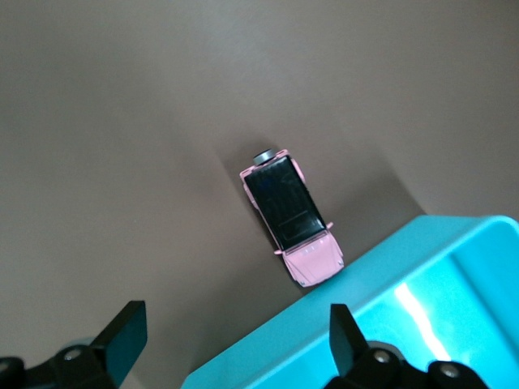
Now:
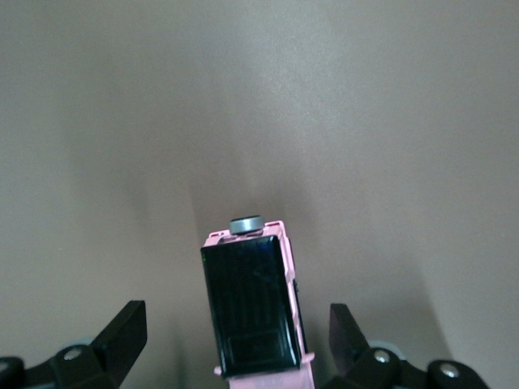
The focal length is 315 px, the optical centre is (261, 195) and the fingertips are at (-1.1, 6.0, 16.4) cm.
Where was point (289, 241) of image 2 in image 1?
[294, 162]
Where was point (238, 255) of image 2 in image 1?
[268, 174]
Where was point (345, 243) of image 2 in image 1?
[330, 152]
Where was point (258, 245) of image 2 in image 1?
[278, 164]
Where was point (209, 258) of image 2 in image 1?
[251, 183]
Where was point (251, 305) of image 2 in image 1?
[287, 198]
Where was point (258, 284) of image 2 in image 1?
[286, 187]
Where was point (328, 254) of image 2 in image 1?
[321, 163]
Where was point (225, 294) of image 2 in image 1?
[269, 200]
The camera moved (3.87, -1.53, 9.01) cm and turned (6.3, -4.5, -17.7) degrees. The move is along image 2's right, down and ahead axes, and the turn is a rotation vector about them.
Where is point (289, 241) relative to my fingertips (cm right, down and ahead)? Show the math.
Match in image 1: (294, 162)
Lens distortion: small
Corrected for the turn = (294, 162) rotated by (-6.3, 4.5, 17.7) degrees = (322, 212)
Shift in x = 322 - 289 = 33 px
Pixels from centre = 322 - 261 = 61 px
Depth = (focal length · move right - pixels from centre · move ahead) / shift = (315 · 3.87 - 61 · 9.01) / 33 = (1219.05 - 549.61) / 33 = 669.44 / 33 = 20.3 cm
Right of the camera = (x - centre x) · depth / focal length = (289 - 261) · 20.3 / 315 = 1.8 cm
Down from the camera = (y - centre y) · depth / focal length = (241 - 195) · 20.3 / 315 = 3.0 cm
Offset = (right, down, depth) - fingertips = (1.8, 3.0, 20.3) - (-1.1, 6.0, 16.4) = (2.9, -3.0, 3.9) cm
Would the fingertips close on that exact spot? no
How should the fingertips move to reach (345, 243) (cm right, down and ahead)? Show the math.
Match in image 1: (330, 152)
Lens distortion: small
Corrected for the turn = (330, 152) rotated by (-6.3, 4.5, 17.7) degrees = (360, 213)
Shift in y = 213 - 243 = -30 px
Pixels from centre = 213 - 195 = 18 px
Depth = (focal length · move down - pixels from centre · move ahead) / shift = (315 · (-1.53) - 18 · 9.01) / (-30) = (-481.95 - 162.18) / (-30) = -644.13 / (-30) = 21.5 cm
Right of the camera = (x - centre x) · depth / focal length = (345 - 261) · 21.5 / 315 = 5.7 cm
Down from the camera = (y - centre y) · depth / focal length = (243 - 195) · 21.5 / 315 = 3.3 cm
Offset = (right, down, depth) - fingertips = (5.7, 3.3, 21.5) - (-1.1, 6.0, 16.4) = (6.8, -2.7, 5.1) cm
Would the fingertips close on that exact spot? no
